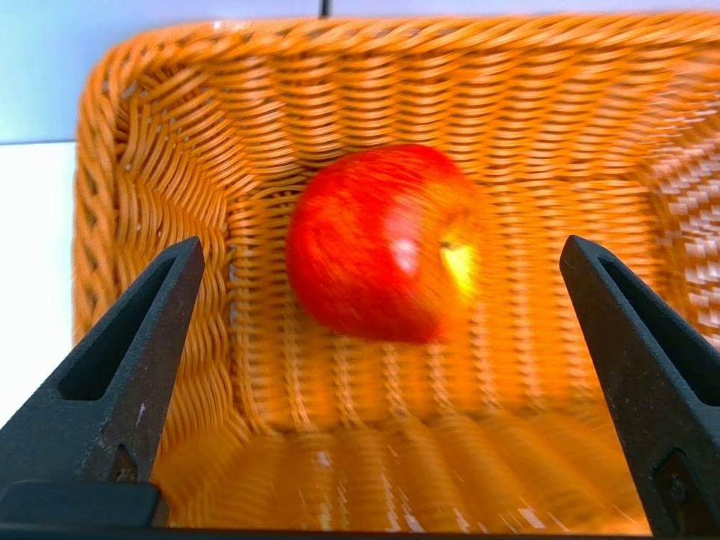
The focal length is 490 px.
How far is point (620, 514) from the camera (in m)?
0.16
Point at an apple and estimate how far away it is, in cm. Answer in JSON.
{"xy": [382, 244], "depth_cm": 16.7}
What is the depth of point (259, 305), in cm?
23.7
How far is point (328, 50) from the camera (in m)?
0.18
